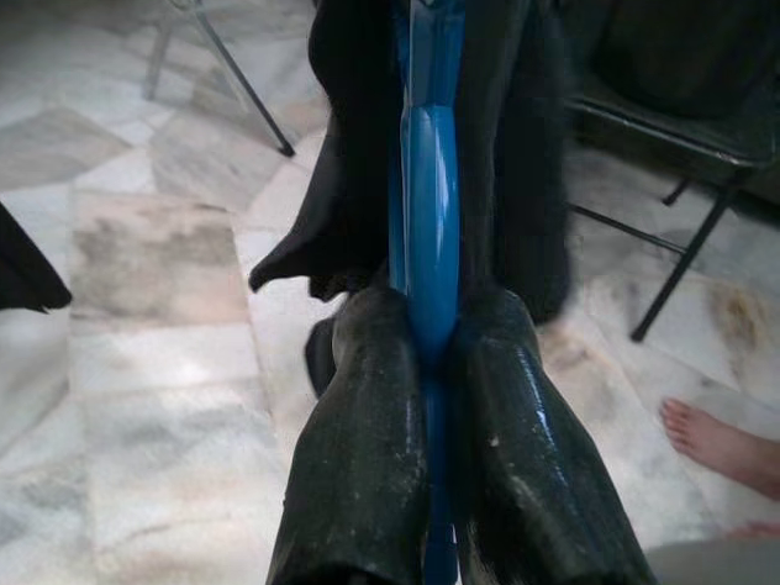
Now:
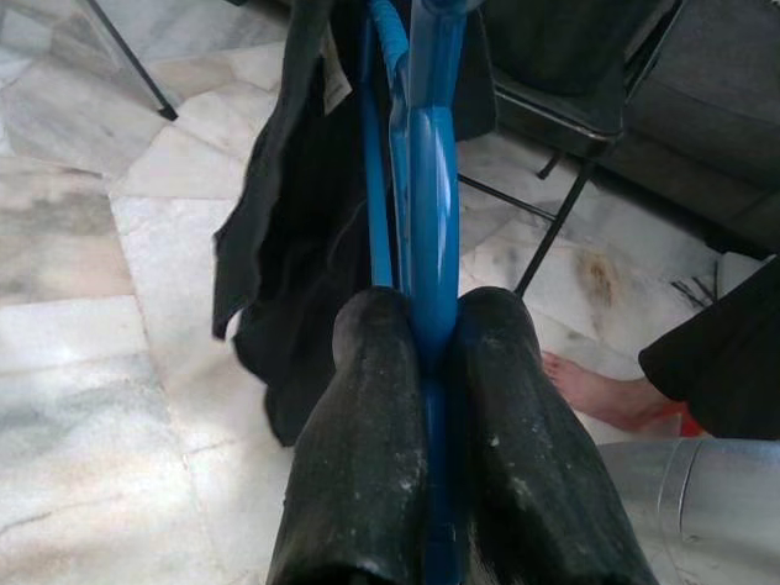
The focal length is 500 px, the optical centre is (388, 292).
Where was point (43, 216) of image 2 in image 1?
[178, 248]
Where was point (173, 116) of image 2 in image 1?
[291, 153]
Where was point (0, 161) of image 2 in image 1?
[147, 199]
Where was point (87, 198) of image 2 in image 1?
[213, 231]
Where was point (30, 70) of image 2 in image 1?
[175, 119]
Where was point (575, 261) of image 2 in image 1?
[709, 297]
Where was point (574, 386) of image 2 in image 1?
[708, 442]
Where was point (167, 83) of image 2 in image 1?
[287, 123]
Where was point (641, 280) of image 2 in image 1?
out of view
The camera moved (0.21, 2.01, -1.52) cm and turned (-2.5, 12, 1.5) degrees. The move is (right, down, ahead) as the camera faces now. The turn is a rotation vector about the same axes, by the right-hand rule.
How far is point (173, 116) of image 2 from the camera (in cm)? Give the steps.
Match in image 1: (291, 153)
Lens distortion: small
With the camera's turn undone = (291, 153) rotated by (2.5, -12, -1.5) degrees = (169, 123)
Disparity in y = 123 - 116 = 7 px, too small to triangulate
Depth ≈ 102.6 cm
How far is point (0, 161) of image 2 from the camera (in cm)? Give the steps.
Match in image 1: (147, 199)
Lens distortion: small
With the camera's turn undone = (147, 199) rotated by (2.5, -12, -1.5) degrees = (-5, 170)
Disparity in y = 170 - 161 = 9 px, too small to triangulate
Depth ≈ 88.7 cm
